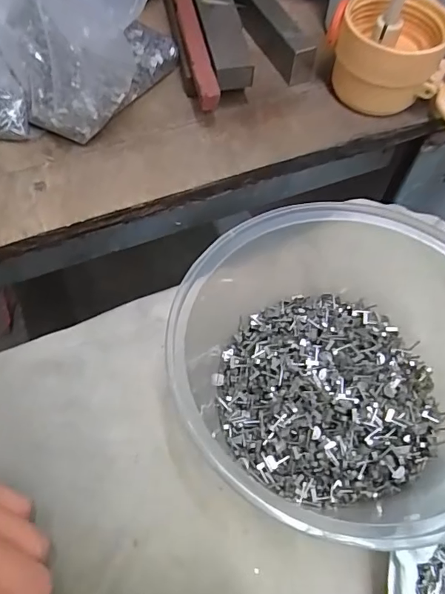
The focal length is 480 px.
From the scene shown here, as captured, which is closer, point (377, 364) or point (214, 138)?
point (377, 364)

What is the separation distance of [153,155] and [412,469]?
226 mm

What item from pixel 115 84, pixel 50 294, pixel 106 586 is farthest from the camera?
pixel 50 294

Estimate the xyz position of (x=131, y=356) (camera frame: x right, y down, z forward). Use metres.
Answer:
(-0.050, 0.032, 0.259)

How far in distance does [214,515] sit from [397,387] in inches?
4.08

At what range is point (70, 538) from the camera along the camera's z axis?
21.2cm

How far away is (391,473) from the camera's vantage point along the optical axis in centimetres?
21.6

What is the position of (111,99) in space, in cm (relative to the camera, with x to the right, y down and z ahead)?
(-6.7, -11.8, 28.9)

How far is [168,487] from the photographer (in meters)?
0.22

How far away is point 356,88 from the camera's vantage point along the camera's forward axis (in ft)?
1.00

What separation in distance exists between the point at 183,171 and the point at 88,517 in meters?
0.20

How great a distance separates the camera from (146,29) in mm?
326

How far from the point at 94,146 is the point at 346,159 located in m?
0.16

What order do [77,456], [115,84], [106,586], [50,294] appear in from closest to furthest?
[106,586] < [77,456] < [115,84] < [50,294]

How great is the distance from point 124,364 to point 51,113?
15.6 cm

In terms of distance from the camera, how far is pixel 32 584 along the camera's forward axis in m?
0.17

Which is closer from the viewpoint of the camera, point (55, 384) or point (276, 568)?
point (276, 568)

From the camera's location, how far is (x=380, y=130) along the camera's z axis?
314 mm

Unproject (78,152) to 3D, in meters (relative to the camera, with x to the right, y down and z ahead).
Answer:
(-0.090, -0.091, 0.301)

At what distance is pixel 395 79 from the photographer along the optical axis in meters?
0.29

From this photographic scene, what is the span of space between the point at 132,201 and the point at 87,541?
17.8 cm

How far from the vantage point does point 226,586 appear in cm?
20.5
